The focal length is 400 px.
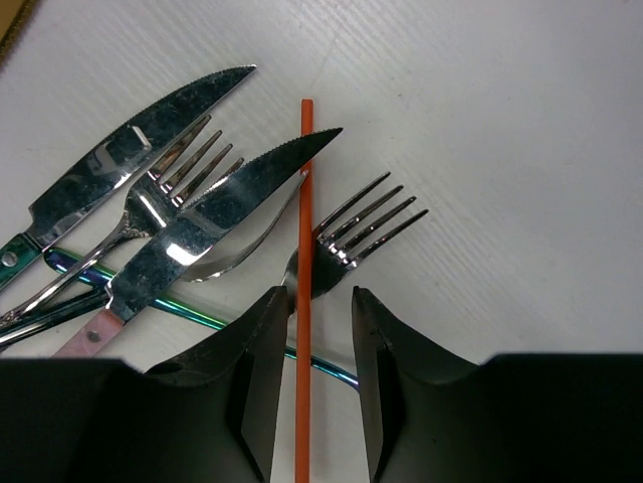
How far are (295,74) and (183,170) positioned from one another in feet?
0.191

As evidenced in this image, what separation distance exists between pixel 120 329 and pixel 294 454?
0.321 feet

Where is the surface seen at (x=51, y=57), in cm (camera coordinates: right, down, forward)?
(-10.3, -7.0, 15.1)

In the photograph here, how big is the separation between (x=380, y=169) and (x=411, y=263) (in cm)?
4.2

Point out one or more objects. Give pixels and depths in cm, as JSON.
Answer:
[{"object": "pink-handled knife", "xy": [232, 201], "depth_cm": 14.1}, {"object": "thin orange stick", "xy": [306, 181], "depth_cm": 15.8}, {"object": "green-handled knife", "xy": [132, 151], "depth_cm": 15.8}, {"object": "silver fork", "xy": [172, 181], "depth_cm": 16.1}]

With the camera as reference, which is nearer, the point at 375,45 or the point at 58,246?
the point at 375,45

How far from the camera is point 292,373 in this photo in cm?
18.7

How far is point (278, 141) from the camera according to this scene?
157 millimetres

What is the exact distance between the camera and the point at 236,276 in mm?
174

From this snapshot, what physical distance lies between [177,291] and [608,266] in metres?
0.188

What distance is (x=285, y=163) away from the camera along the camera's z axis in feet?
0.447

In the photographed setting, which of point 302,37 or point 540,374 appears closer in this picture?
point 540,374

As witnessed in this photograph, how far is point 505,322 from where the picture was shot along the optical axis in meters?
0.177

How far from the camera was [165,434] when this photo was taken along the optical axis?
1.74 inches

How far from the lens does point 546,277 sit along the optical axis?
17.0 cm

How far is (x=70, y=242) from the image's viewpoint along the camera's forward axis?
172 mm

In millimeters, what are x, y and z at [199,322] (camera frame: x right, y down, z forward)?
(-53, 37, 177)

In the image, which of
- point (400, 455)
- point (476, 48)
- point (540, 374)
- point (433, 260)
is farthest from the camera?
point (433, 260)
